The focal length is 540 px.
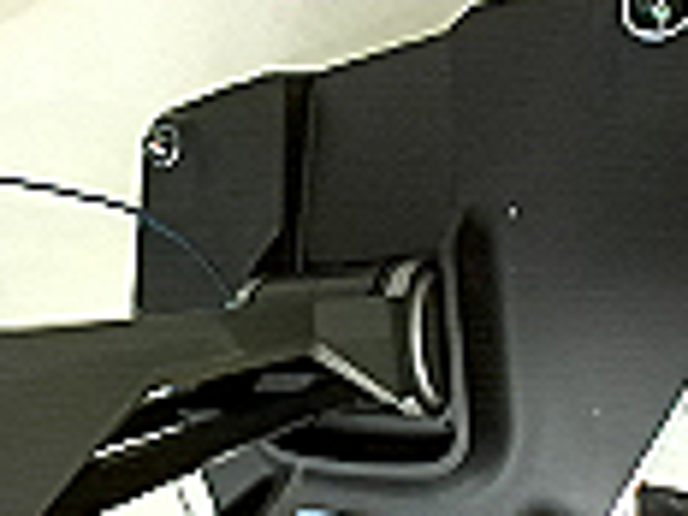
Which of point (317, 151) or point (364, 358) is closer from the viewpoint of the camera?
point (364, 358)

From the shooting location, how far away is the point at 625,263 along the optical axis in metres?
0.383

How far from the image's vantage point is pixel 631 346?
14.65 inches

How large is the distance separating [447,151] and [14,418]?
0.409 m

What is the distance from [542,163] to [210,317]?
29.5 cm

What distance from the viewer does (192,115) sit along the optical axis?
25.98 inches

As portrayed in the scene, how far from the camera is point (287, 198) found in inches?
22.63

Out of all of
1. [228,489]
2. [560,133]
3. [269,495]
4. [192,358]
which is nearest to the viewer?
[269,495]

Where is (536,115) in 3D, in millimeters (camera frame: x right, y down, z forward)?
(157, -116, 427)

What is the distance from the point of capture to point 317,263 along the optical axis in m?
0.568

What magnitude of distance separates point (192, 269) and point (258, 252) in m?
0.098

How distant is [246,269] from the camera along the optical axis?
1.898 ft

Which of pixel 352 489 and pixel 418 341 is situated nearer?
pixel 418 341

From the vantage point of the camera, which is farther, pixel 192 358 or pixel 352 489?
pixel 352 489

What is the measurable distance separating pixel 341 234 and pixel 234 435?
307 millimetres

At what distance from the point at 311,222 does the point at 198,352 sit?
35.8 centimetres

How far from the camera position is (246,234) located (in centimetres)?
58.7

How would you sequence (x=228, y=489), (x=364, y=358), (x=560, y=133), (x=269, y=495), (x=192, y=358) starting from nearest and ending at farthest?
1. (x=269, y=495)
2. (x=192, y=358)
3. (x=364, y=358)
4. (x=560, y=133)
5. (x=228, y=489)

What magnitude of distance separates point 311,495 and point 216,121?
16.52 inches

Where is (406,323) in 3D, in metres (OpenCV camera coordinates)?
(0.044, 0.046, 0.374)

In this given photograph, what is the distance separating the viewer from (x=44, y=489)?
0.177 meters

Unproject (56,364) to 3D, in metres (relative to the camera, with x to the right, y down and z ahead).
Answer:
(-0.095, 0.036, 0.188)

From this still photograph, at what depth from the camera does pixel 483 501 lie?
0.402m
